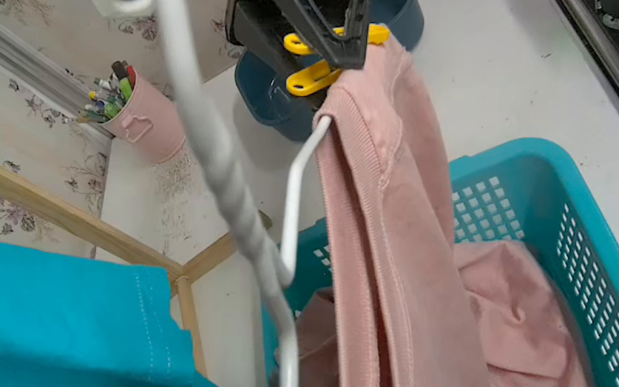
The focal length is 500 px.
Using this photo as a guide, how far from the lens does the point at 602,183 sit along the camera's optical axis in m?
0.437

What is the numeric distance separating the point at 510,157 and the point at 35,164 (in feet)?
2.337

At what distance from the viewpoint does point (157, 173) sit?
77.7cm

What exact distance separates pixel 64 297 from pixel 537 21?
52.6cm

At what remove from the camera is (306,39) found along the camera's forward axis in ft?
0.685

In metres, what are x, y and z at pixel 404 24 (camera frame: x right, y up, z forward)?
(0.107, 0.181, 0.560)

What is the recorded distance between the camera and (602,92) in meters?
0.468

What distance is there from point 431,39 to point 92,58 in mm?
578

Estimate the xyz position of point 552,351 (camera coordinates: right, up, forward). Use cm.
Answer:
(17.9, -10.9, 38.7)

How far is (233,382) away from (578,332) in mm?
340

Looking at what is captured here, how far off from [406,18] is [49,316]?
48.3cm

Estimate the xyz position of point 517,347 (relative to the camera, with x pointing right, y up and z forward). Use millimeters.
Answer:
(158, -109, 397)

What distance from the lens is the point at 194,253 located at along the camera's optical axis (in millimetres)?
662

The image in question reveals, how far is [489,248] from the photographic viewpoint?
424mm

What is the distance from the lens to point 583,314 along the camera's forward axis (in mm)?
392

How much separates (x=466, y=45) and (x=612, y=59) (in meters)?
0.148

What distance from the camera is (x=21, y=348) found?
0.171 metres

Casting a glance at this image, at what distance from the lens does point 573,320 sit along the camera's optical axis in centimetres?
38.6
